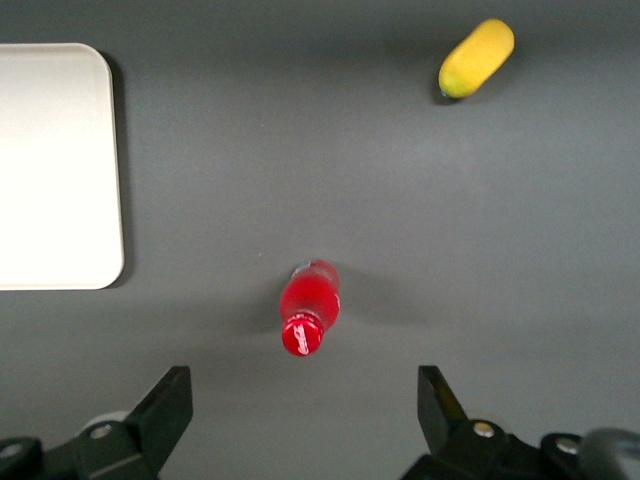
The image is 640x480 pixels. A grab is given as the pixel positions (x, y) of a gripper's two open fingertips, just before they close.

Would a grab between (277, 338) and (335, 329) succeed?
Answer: Yes

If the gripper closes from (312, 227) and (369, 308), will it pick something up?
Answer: No

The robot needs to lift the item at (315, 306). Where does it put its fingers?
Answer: [[271, 309], [339, 321]]

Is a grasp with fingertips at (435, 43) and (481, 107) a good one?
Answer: Yes

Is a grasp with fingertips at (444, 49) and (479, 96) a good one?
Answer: Yes

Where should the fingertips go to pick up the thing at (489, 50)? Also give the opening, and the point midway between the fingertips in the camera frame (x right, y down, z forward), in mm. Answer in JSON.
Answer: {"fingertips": [[449, 41], [492, 86]], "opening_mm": 64, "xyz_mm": [152, -184, 399]}

